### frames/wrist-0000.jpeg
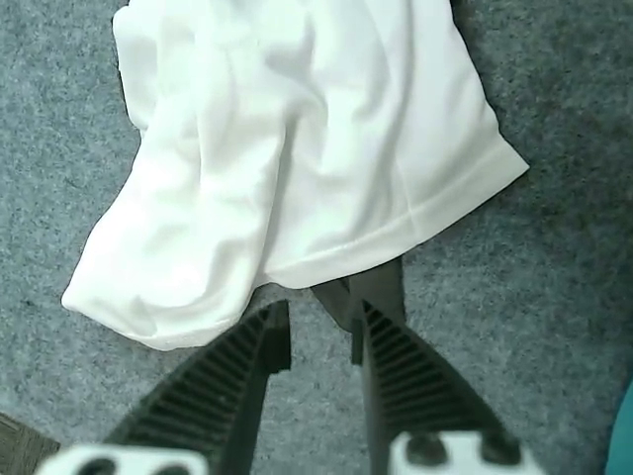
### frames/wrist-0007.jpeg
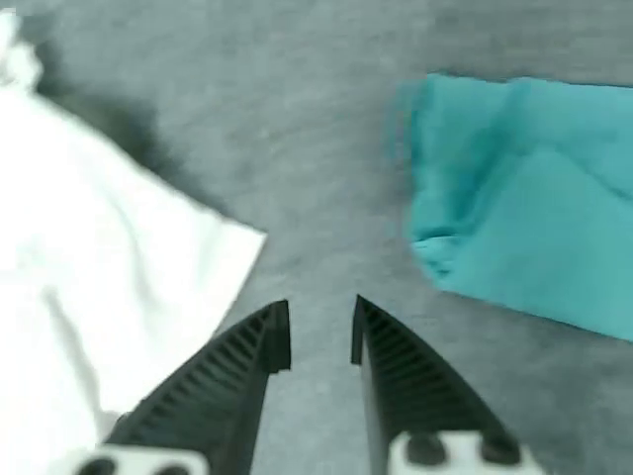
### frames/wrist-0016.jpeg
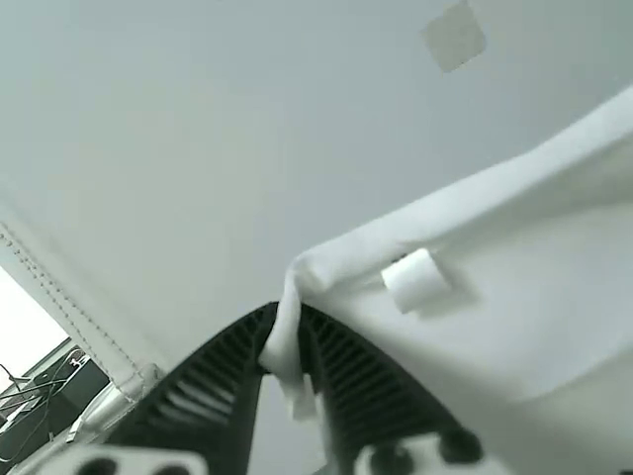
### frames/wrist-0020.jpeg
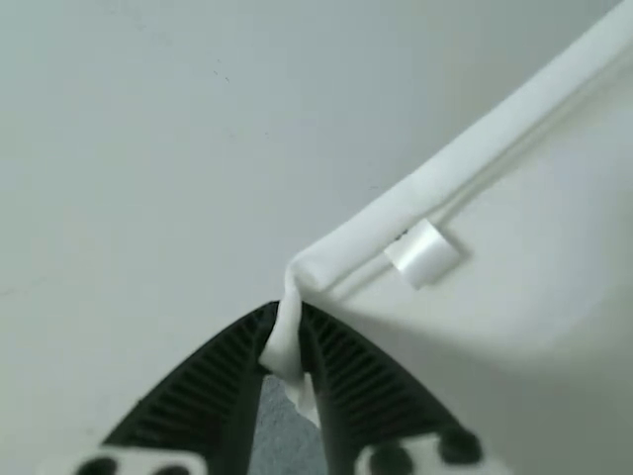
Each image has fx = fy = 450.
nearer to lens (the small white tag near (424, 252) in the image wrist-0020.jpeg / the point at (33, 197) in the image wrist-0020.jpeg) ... small white tag near (424, 252) in the image wrist-0020.jpeg
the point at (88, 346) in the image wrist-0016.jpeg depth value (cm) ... 54.5
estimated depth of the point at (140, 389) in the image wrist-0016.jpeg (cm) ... 58.0
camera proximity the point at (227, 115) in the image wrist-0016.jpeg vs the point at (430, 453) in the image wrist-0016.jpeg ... point at (430, 453) in the image wrist-0016.jpeg
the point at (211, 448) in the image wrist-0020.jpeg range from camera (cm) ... 8.0
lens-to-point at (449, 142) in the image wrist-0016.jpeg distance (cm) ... 48.8
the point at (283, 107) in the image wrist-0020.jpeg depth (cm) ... 29.9
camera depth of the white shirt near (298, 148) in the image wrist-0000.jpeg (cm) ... 20.2
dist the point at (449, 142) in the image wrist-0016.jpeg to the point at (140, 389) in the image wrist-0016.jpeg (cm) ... 48.6
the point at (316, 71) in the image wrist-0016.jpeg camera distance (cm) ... 48.3
